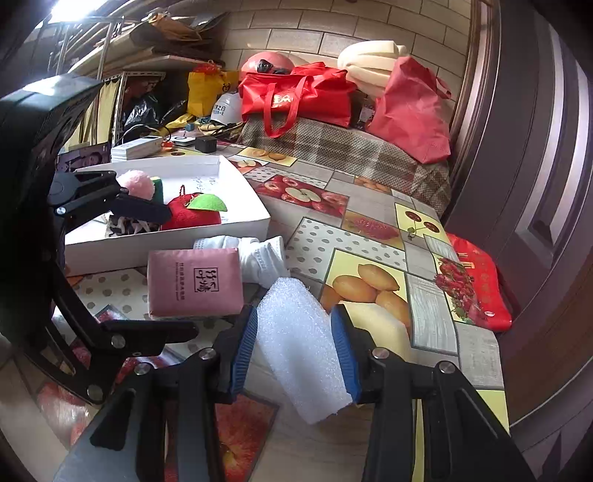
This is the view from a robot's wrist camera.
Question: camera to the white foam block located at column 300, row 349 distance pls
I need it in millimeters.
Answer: The z-distance from the camera to the white foam block located at column 300, row 349 is 111 mm.

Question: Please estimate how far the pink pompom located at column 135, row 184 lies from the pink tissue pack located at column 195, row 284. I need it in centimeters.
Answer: From the pink pompom located at column 135, row 184 to the pink tissue pack located at column 195, row 284 it is 11.5 cm.

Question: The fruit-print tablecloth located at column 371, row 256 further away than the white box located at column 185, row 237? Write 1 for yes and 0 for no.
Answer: 1

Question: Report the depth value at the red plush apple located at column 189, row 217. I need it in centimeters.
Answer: The z-distance from the camera to the red plush apple located at column 189, row 217 is 19.5 cm.

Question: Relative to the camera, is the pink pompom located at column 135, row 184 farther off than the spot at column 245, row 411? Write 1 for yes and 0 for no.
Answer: 1

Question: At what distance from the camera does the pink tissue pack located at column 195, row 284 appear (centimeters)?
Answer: The camera is separated from the pink tissue pack located at column 195, row 284 by 14.9 cm.

